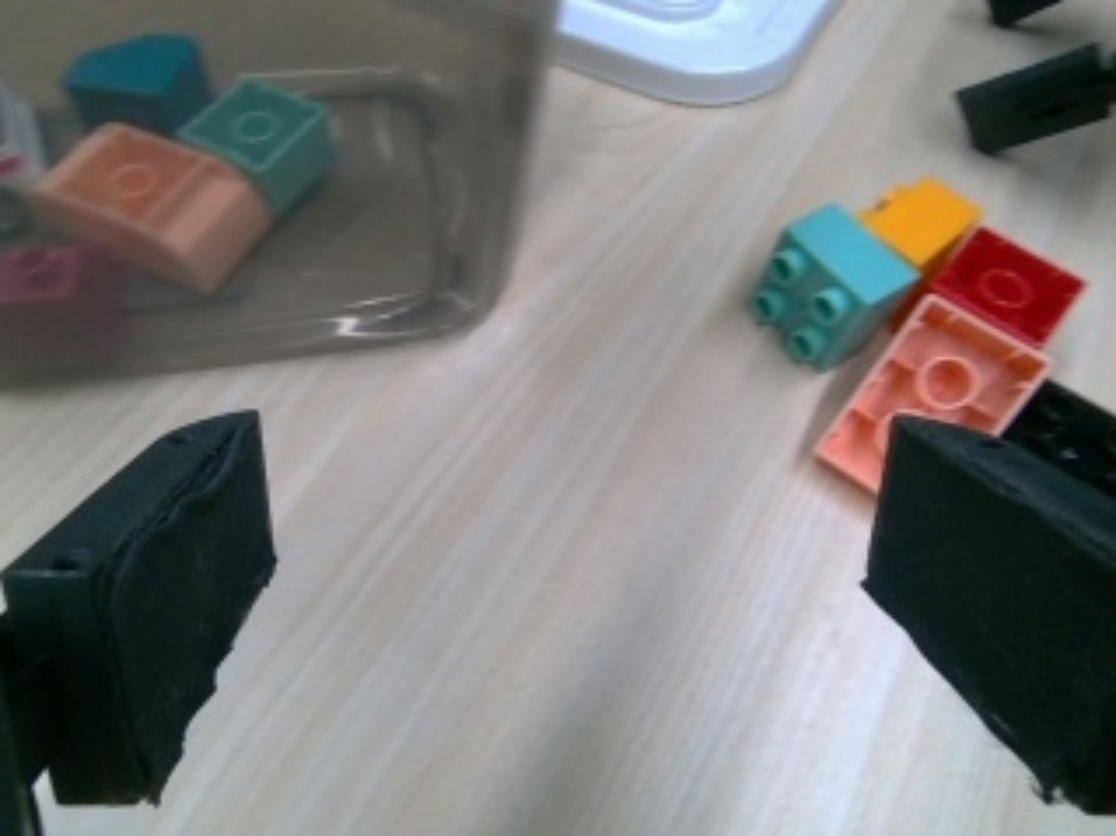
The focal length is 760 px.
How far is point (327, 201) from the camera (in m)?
0.246
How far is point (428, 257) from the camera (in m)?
0.235
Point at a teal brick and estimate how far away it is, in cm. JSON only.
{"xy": [834, 285], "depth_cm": 19.8}
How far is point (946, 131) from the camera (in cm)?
27.5
